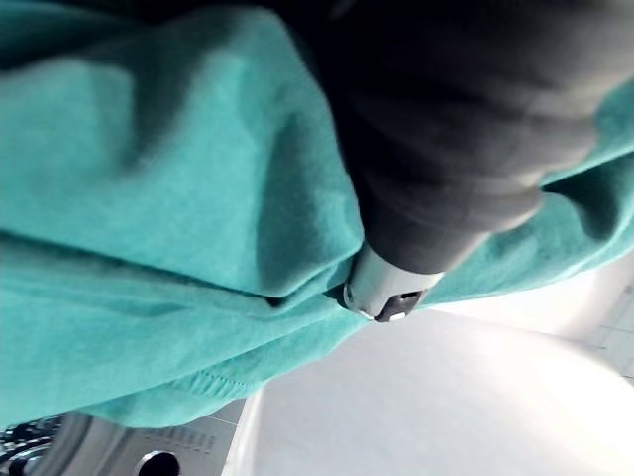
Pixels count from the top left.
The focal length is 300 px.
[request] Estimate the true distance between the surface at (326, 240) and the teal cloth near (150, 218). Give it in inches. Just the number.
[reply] 1.4
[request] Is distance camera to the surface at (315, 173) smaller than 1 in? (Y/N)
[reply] N
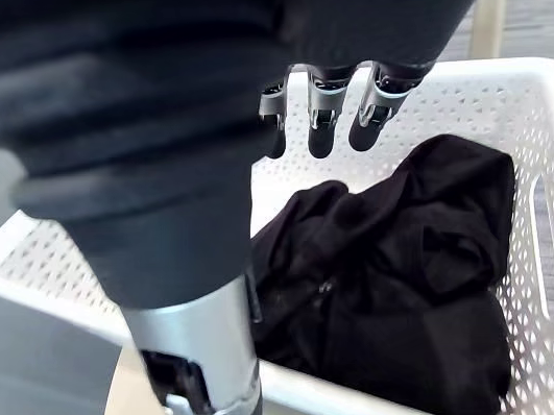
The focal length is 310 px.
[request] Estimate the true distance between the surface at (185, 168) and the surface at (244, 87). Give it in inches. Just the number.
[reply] 0.6
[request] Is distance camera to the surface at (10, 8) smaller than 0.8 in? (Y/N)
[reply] N
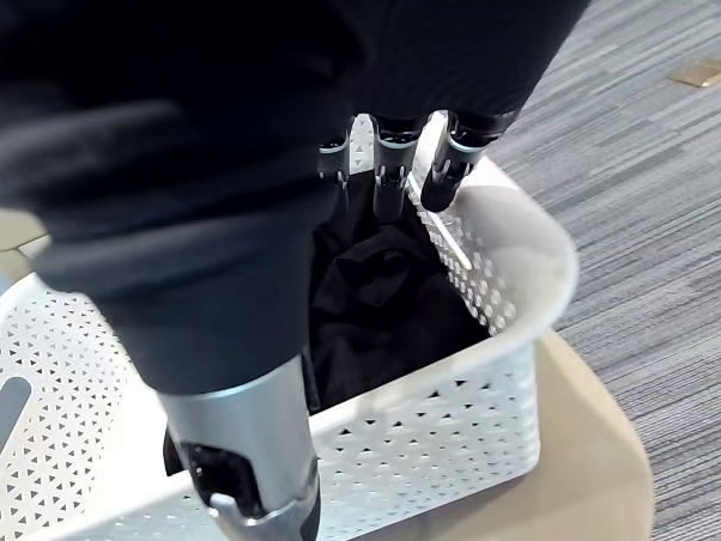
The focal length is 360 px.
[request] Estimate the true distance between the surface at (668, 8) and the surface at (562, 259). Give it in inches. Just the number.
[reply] 64.9
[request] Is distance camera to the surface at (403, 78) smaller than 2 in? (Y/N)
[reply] N
